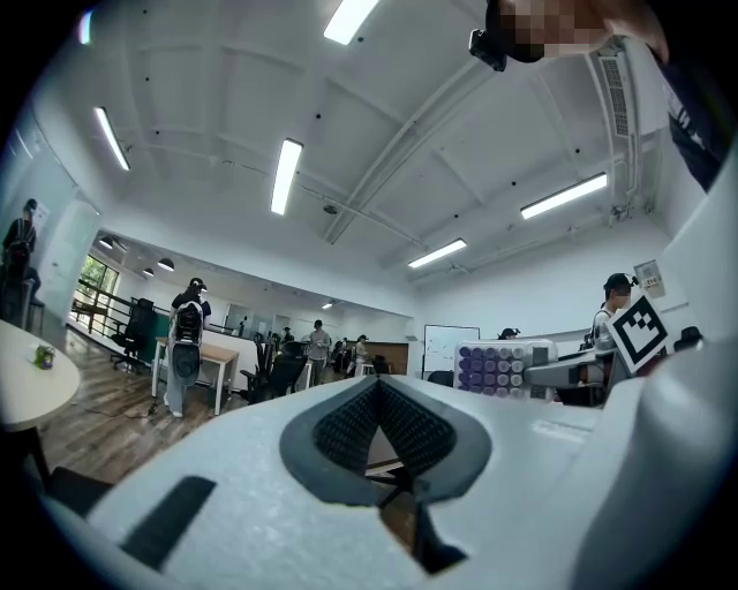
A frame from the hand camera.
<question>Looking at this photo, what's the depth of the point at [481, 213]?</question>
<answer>Maybe 97.9 inches.</answer>
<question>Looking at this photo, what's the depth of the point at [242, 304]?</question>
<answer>Maybe 203.6 inches.</answer>
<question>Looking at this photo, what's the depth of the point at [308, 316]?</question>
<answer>Maybe 231.1 inches.</answer>
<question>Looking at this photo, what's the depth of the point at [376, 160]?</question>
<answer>Maybe 76.0 inches.</answer>
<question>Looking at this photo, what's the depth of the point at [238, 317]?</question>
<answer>Maybe 197.9 inches.</answer>
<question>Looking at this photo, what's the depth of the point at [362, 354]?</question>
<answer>Maybe 189.7 inches.</answer>
